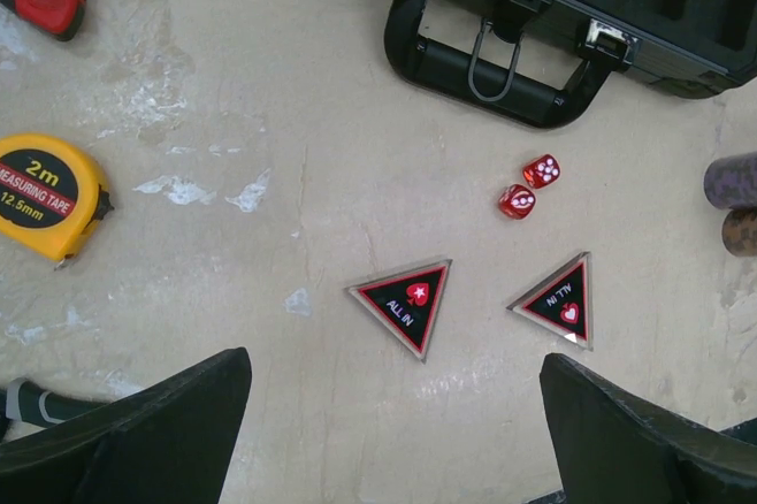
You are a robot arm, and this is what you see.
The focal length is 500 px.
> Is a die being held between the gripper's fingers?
No, it isn't
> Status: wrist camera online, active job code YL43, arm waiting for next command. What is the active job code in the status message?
YL43
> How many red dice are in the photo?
Two dice
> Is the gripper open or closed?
The gripper is open.
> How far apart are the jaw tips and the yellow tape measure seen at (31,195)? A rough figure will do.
It measures 23 centimeters.
